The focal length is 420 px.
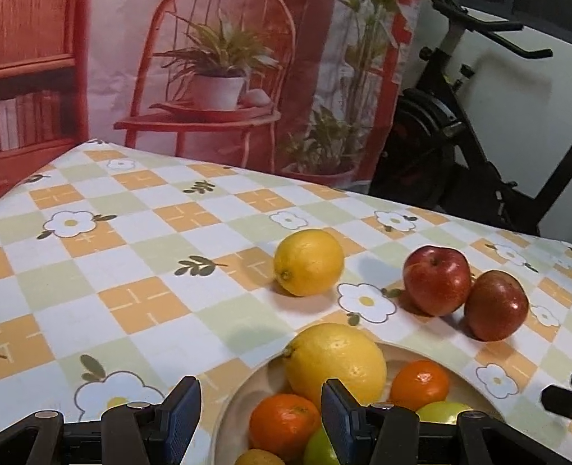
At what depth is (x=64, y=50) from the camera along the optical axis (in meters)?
0.654

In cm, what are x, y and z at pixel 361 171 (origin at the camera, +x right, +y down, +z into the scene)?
(26.5, -21.8, 146.3)

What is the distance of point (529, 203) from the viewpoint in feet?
3.836

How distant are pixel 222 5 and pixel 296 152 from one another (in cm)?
50.2

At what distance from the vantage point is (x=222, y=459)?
0.183 metres

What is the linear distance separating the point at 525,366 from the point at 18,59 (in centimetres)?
86.7

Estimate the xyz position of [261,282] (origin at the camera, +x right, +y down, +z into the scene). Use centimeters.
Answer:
(-2.1, 4.3, 36.3)

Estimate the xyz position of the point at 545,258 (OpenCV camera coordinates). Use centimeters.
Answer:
(40.5, 2.7, 56.3)

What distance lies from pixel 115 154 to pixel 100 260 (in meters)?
0.277

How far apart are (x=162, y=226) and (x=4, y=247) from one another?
161 millimetres

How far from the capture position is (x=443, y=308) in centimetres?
34.3

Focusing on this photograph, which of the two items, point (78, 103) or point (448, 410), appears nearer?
point (448, 410)

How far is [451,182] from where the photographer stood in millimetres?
1425

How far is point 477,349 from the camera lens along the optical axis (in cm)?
33.7

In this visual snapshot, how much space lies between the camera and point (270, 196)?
1.736 ft

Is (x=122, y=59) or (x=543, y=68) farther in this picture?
(x=543, y=68)

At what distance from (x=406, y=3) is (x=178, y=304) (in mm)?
1284

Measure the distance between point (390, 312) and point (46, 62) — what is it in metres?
0.714

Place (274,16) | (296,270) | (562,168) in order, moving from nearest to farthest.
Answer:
1. (296,270)
2. (274,16)
3. (562,168)

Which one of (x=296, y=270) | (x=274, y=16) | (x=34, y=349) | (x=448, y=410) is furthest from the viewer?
(x=274, y=16)

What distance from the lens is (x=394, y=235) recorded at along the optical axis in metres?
0.503

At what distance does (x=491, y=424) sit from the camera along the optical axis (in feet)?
0.277

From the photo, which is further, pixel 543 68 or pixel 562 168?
pixel 543 68
